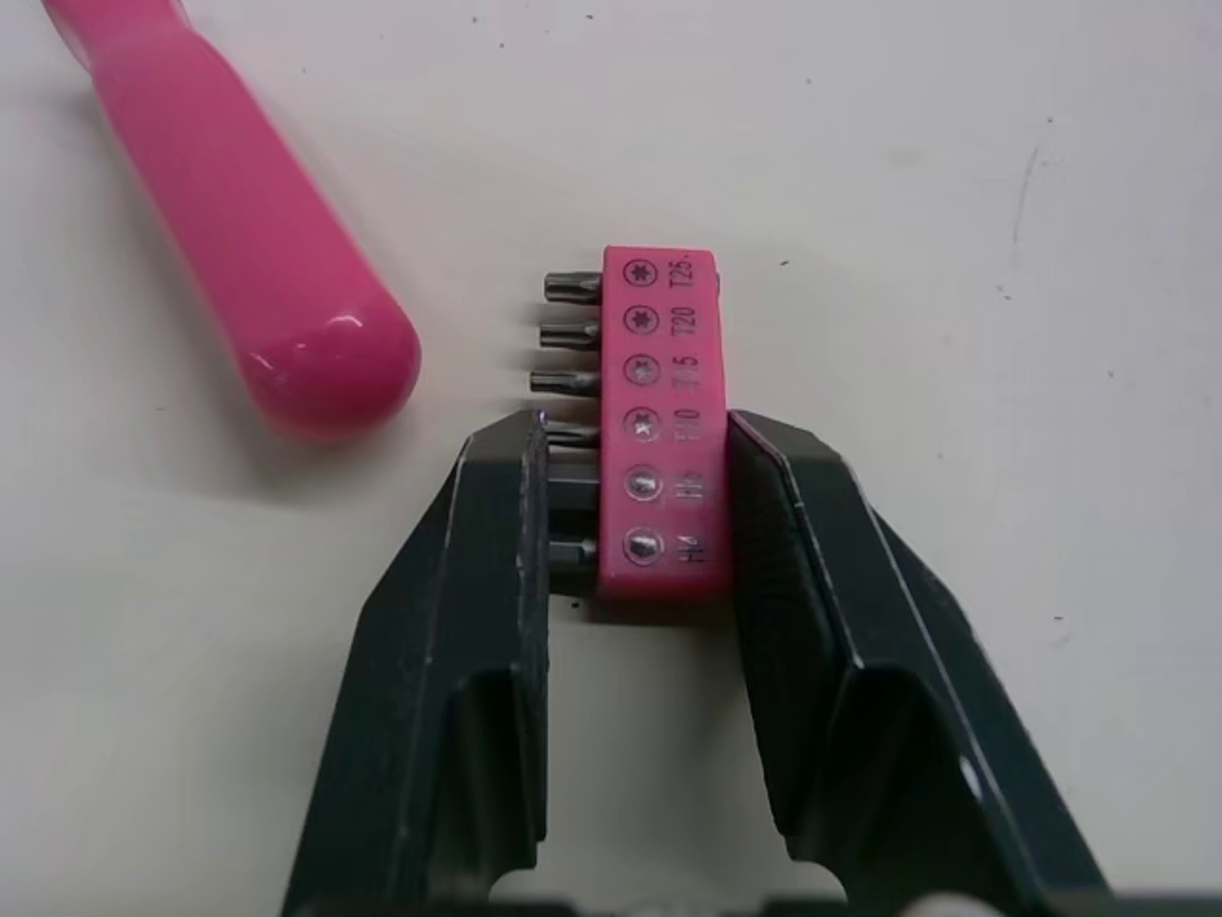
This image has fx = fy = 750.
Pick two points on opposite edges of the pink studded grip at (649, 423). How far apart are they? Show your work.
True size ≈ 1.6 cm
Endpoints: (602, 423), (726, 423)
Size in pixels = 726 - 602 = 124 px
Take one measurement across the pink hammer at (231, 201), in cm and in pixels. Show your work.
True size ≈ 1.9 cm
Endpoints: (172, 233), (298, 166)
Size in pixels = √((298 - 172)² + (233 - 166)²) = 143 px
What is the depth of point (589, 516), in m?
0.092
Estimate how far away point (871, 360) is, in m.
0.106
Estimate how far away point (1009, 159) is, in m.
0.127
